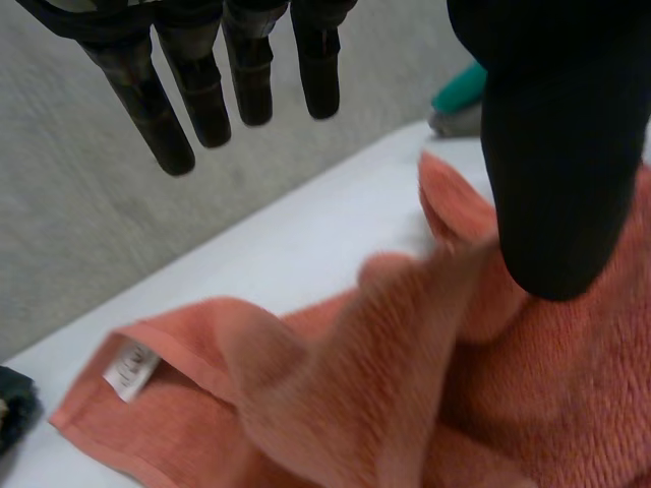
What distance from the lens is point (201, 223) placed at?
675mm

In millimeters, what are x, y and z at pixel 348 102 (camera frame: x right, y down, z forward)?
(46, -304, 833)

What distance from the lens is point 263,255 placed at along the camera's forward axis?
1.620 feet

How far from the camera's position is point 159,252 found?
0.64 metres

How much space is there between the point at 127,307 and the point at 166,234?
0.15 meters

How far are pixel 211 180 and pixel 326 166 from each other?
0.24 meters

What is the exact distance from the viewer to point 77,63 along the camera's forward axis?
550 millimetres

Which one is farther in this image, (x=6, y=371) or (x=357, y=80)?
(x=357, y=80)

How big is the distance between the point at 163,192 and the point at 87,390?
15.31 inches

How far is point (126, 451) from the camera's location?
253mm

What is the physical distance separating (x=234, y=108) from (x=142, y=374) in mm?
508

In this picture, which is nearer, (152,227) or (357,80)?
(152,227)

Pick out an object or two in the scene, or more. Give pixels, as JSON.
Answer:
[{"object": "orange towel", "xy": [407, 385]}]

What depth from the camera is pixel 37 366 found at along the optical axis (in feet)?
1.52

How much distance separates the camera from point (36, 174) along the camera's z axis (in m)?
0.53

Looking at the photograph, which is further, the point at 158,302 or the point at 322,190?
the point at 322,190

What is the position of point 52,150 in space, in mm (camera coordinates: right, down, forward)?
(-376, -132, 542)

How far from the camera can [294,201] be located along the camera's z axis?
68.6 cm
